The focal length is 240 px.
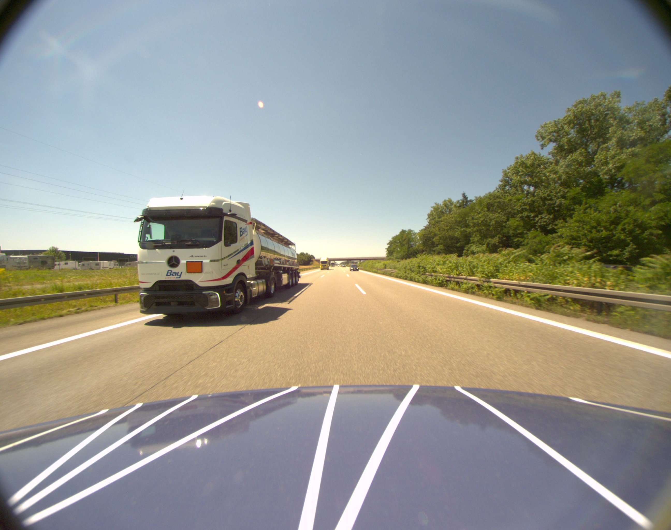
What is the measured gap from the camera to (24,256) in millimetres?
39052

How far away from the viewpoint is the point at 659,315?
461cm

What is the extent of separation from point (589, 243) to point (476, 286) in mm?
29590

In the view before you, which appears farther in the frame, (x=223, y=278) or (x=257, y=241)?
(x=257, y=241)

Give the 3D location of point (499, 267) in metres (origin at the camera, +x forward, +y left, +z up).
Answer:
(9.98, -6.88, -0.01)

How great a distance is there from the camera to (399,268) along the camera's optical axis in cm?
2418

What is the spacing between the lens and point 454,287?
12.9m

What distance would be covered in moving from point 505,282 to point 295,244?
49.1 ft

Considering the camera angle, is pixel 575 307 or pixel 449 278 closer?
pixel 575 307

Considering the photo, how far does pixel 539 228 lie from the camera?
1499 inches

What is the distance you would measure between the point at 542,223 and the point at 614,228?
1068cm

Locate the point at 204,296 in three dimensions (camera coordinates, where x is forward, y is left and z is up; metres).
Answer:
(6.53, 3.66, -0.80)

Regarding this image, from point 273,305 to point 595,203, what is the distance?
48687 mm

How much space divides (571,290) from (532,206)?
43.7 metres

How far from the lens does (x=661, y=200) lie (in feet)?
88.2

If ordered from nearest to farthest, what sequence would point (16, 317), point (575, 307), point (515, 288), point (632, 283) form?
point (632, 283), point (575, 307), point (515, 288), point (16, 317)

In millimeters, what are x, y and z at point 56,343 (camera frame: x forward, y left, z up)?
(5522, 6563, -1764)

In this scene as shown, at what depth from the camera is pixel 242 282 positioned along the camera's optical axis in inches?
314

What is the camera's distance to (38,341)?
574 centimetres

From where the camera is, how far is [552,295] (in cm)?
701

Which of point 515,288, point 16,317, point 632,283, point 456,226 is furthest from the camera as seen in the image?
point 456,226

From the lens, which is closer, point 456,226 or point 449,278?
point 449,278

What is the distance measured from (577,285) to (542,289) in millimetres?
792
